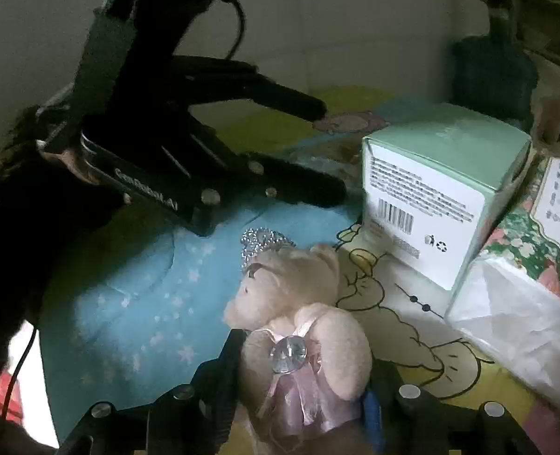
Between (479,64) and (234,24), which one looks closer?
(234,24)

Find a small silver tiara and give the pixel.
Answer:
(266, 242)

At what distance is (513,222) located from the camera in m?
0.084

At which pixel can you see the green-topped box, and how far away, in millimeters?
[436, 186], 101 millimeters

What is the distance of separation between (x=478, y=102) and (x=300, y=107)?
783mm

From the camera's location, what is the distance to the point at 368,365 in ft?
0.263

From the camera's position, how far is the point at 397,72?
523 mm

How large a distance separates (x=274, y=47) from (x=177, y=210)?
0.344 metres

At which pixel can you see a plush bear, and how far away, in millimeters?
(301, 363), 83 millimeters

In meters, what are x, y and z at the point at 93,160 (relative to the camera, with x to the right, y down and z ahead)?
(-0.068, -0.026, 0.087)

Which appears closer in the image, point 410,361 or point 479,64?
point 410,361

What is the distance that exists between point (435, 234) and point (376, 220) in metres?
0.036

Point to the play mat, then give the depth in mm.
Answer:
[128, 317], 151 mm

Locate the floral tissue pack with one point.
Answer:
(553, 279)

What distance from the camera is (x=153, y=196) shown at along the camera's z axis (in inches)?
3.68

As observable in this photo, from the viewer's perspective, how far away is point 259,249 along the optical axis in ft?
0.432

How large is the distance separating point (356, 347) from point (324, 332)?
0.039 ft

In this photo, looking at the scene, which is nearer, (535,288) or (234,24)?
(535,288)

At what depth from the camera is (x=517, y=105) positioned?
0.549m

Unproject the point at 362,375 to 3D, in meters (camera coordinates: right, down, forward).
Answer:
(0.025, 0.045, 0.077)

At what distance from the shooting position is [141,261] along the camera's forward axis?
7.30 inches

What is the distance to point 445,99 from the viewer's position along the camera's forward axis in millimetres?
722
